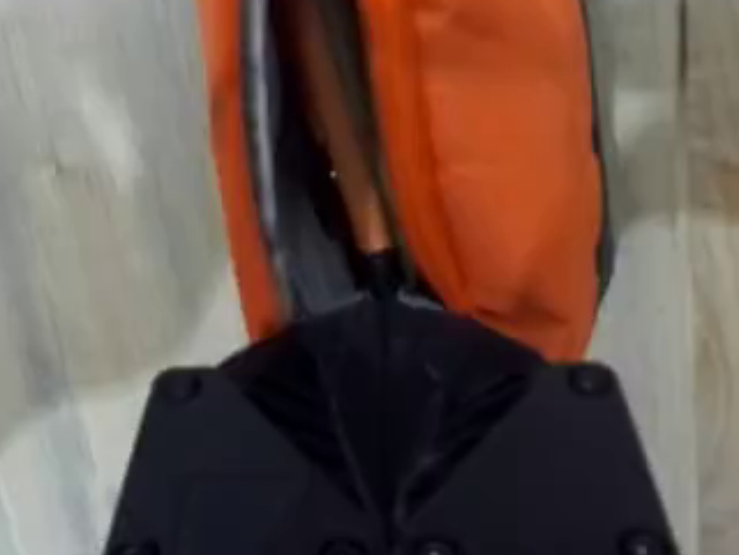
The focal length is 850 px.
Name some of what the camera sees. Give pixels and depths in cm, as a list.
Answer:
- bag (439, 65): 17.6 cm

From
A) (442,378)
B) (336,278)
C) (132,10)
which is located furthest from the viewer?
(132,10)

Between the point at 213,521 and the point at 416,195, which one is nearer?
the point at 213,521

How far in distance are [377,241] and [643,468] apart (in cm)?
7.7

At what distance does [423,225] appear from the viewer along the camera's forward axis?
0.621 ft

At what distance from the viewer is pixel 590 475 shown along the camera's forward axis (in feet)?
0.467

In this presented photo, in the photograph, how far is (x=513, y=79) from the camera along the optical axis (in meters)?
0.194

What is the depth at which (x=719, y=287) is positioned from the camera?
0.244m

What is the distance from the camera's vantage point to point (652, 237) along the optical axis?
245 mm

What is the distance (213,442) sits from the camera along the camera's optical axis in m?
0.154

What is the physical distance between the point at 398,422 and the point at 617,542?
0.154ft

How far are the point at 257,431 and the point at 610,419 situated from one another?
0.064 m

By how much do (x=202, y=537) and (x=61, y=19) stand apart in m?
0.209

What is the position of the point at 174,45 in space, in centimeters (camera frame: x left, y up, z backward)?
(6.3, 7.5, -27.2)

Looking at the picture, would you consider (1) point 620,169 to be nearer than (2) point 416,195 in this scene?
No

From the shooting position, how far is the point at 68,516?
0.359 meters

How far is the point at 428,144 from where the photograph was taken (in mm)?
189

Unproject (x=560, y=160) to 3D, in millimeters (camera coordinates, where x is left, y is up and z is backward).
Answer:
(-45, 28, -198)
